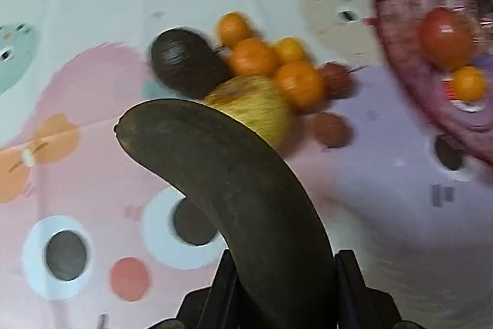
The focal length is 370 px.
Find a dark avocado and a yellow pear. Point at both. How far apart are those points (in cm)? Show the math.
Dark avocado: pixel (184, 63), depth ≈ 28.1 cm
Yellow pear: pixel (255, 109), depth ≈ 25.7 cm
Offset in the image plane ≈ 7.5 cm
Depth offset = 28.1 - 25.7 = 2.4 cm
Distance = sqrt(offset in the image plane^2 + depth offset^2) = sqrt(7.5^2 + 2.4^2) = 7.9 cm
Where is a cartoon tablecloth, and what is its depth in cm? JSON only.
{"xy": [48, 136], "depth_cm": 28.2}
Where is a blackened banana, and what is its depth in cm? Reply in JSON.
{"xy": [243, 242], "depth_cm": 10.1}
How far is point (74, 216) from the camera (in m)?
0.259
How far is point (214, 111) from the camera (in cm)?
12.0
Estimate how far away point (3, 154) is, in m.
0.267
